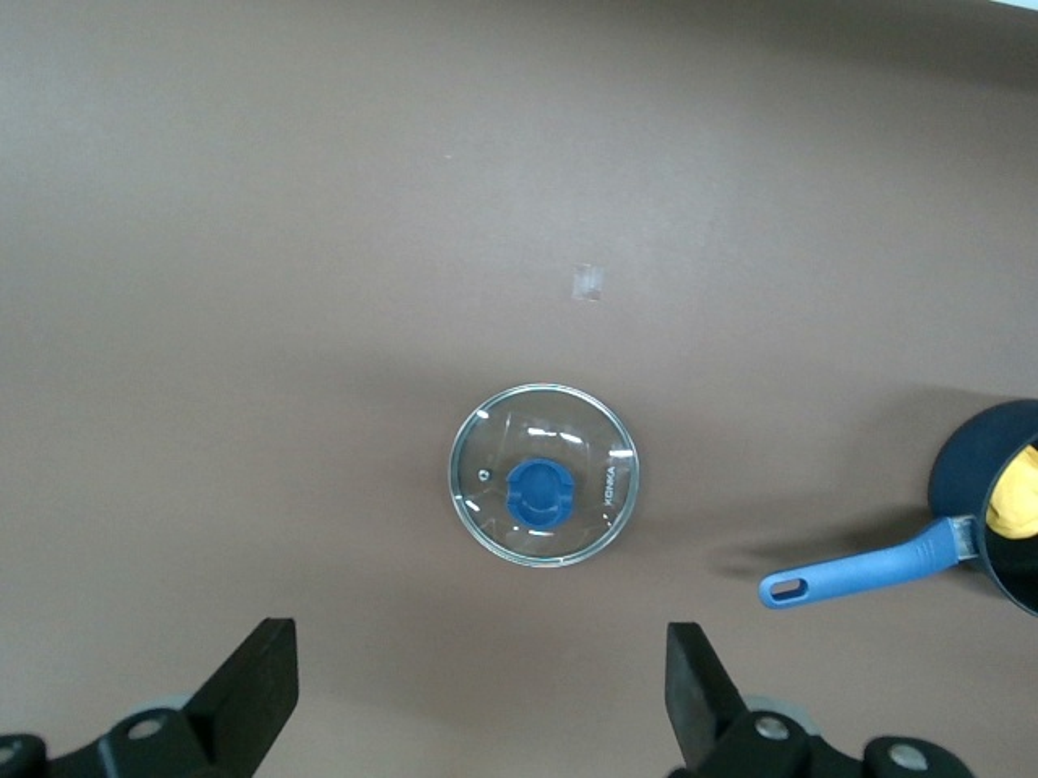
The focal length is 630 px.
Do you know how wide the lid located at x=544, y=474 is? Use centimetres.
16.9 cm
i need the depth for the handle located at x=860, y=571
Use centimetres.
46.8 cm
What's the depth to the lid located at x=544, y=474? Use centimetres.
51.4 cm
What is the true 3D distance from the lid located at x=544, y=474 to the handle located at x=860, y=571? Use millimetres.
250 mm
